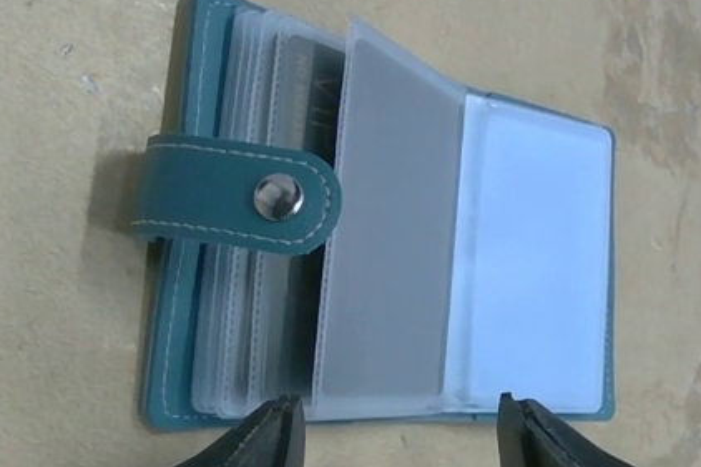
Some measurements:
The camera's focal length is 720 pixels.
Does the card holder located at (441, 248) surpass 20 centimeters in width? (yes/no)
no
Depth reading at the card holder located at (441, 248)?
approximately 20.4 centimeters
